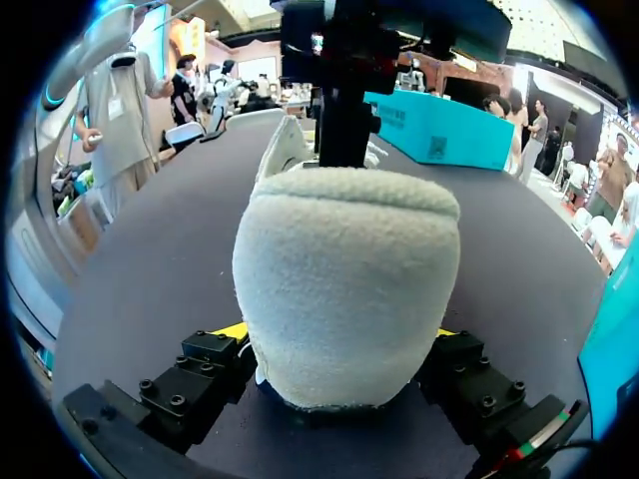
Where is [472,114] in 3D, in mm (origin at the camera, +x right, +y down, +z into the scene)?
(280, -264, 291)

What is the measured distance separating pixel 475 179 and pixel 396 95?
9.74 inches

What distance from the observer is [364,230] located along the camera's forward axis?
1.90 inches

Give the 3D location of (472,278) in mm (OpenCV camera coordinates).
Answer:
(129, 31, 162)

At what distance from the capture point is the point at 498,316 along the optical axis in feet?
0.426

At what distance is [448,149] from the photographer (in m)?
0.343

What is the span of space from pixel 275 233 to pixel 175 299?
16.5 centimetres

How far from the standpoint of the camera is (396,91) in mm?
356

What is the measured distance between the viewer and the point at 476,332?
0.123 m

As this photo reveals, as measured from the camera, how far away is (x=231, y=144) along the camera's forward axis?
0.511 metres

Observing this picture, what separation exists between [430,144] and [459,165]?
0.330 feet

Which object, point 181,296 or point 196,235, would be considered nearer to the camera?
point 181,296

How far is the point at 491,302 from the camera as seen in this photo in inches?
5.55

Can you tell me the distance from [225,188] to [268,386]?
29.0 cm

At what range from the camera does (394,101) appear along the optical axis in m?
0.377

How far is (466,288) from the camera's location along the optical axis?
0.154 metres

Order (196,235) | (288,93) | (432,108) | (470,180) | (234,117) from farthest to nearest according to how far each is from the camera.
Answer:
(288,93), (234,117), (470,180), (432,108), (196,235)

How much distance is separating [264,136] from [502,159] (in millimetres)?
669

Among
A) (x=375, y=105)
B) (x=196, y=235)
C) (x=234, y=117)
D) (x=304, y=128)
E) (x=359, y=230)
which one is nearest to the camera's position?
(x=359, y=230)

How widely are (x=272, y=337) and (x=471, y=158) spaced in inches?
19.57

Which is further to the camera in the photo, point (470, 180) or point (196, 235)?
point (470, 180)

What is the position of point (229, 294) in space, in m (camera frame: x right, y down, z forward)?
(-0.084, 0.040, 0.152)

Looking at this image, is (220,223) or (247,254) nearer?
(247,254)
